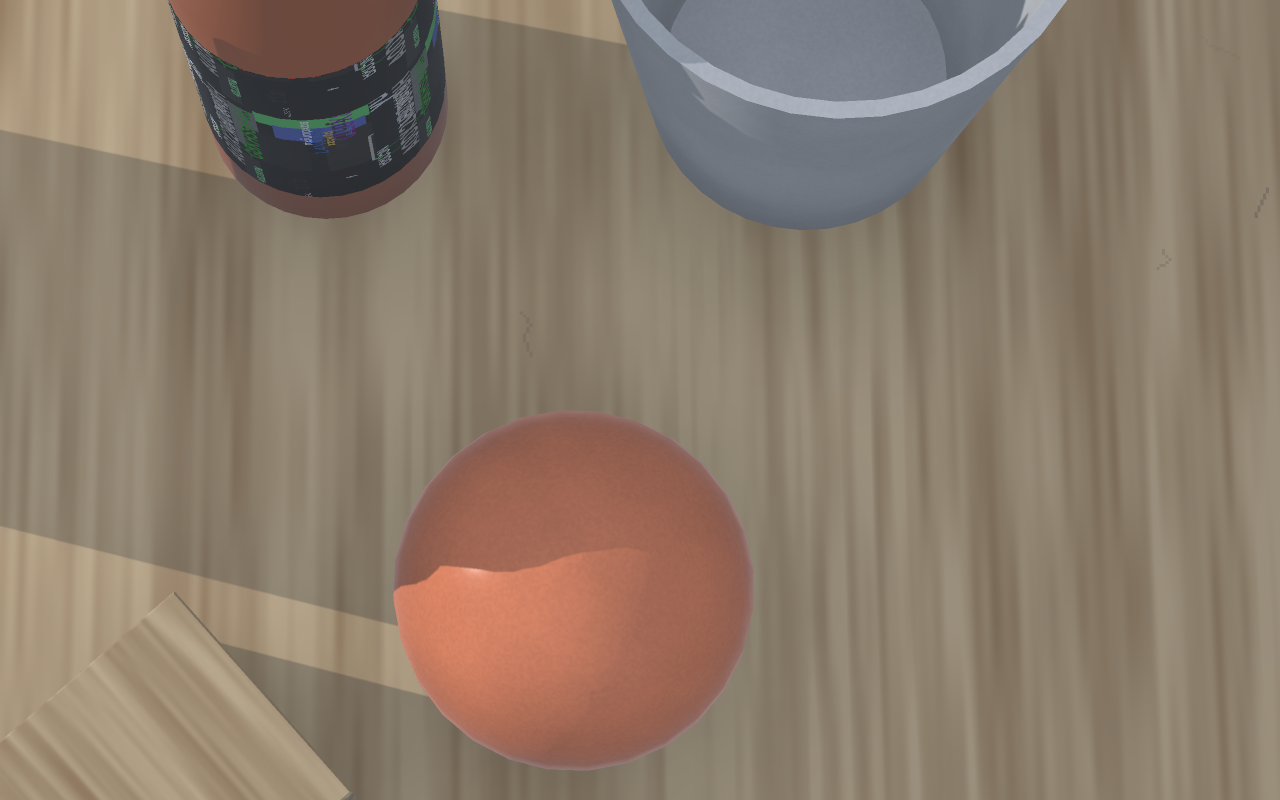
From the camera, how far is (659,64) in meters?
0.633

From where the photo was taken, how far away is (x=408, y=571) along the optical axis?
0.659 meters

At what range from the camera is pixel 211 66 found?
0.650 m

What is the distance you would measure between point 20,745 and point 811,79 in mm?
208

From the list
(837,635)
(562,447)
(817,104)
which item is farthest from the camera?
(837,635)

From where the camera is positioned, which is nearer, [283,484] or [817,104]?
[817,104]

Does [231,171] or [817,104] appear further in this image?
[231,171]

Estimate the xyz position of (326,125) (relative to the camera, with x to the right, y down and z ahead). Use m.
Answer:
(-0.058, -0.050, 0.667)

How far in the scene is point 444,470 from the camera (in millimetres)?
665

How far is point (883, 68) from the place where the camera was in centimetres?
72.9

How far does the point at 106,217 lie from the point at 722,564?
0.506 ft

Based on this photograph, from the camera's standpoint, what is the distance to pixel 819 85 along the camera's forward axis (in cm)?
72.8

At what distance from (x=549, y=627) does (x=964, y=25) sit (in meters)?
0.156

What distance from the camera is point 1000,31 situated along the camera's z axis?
67.8 centimetres

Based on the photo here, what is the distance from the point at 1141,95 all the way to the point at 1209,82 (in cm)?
1.4

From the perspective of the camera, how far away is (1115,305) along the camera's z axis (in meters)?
0.722

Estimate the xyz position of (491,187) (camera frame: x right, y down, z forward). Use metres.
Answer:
(-0.030, -0.042, 0.726)

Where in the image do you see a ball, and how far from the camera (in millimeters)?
(573, 590), 640 millimeters
